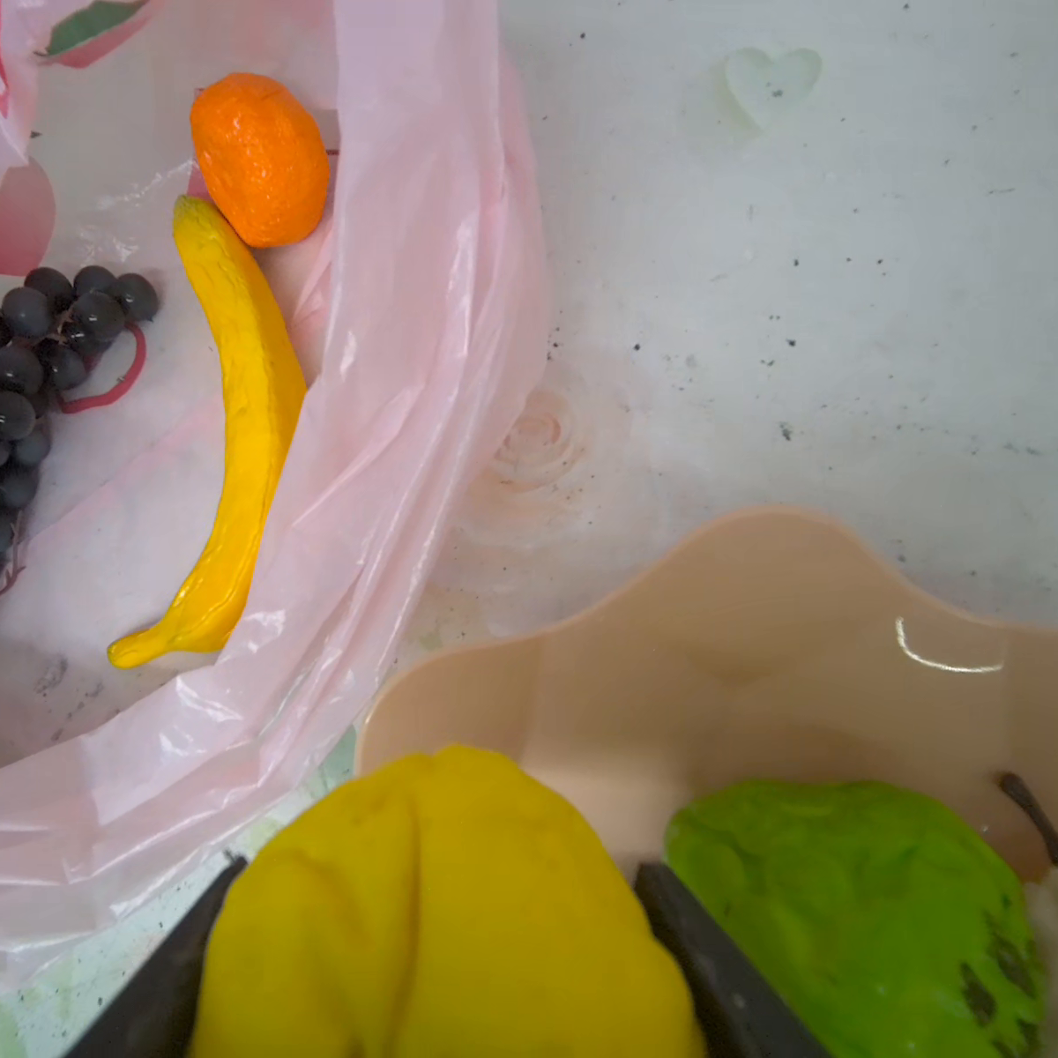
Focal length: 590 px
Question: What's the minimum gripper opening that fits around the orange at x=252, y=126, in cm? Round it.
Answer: The orange at x=252, y=126 has a width of 5cm.

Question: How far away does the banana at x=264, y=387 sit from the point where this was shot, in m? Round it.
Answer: The banana at x=264, y=387 sits 0.22m from the camera.

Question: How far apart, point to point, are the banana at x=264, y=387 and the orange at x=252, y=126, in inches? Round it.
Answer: The orange at x=252, y=126 lies at a distance from the banana at x=264, y=387 of about 4in.

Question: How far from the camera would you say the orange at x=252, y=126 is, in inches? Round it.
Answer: Relative to the camera, the orange at x=252, y=126 sits at a depth of 9in.

